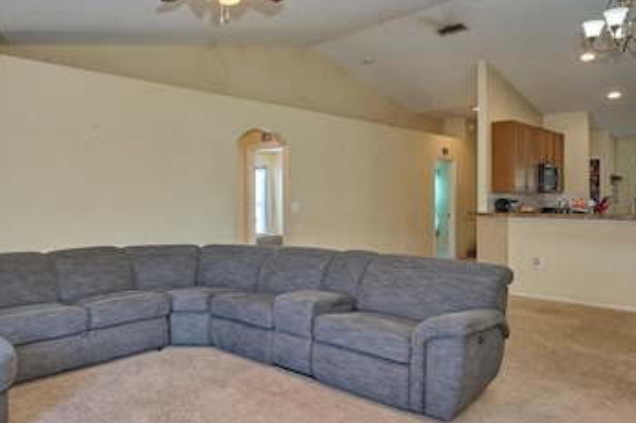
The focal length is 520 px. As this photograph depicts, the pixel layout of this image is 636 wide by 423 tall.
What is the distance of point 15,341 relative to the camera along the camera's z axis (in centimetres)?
320

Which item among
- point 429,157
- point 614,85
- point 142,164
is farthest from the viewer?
point 429,157

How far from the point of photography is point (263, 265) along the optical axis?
4638 millimetres

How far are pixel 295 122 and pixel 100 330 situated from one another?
4.09 metres

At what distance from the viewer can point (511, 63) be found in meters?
7.32

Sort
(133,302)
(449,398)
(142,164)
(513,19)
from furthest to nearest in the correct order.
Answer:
(513,19)
(142,164)
(133,302)
(449,398)

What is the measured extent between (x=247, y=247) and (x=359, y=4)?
2602mm

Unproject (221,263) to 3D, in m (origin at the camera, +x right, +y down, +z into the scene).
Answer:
(-0.92, 0.49, 4.78)

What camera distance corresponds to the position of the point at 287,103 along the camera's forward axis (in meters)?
7.08

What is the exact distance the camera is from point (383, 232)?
8605 millimetres

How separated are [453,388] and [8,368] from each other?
236 centimetres

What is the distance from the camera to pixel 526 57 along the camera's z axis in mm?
7133

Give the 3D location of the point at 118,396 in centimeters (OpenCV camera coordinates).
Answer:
(-126, 116, 314)

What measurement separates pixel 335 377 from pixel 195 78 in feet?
13.0

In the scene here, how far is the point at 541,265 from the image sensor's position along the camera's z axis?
7.05 m

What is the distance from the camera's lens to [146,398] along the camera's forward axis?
3.14 meters

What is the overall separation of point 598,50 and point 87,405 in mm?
6589

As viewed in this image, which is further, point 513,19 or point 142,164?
point 513,19

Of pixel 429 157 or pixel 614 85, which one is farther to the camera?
pixel 429 157

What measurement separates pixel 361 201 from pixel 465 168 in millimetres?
3571

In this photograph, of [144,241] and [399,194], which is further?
[399,194]

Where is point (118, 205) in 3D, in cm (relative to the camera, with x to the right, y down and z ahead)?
(-202, -6, 498)

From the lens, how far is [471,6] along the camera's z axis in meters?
5.98
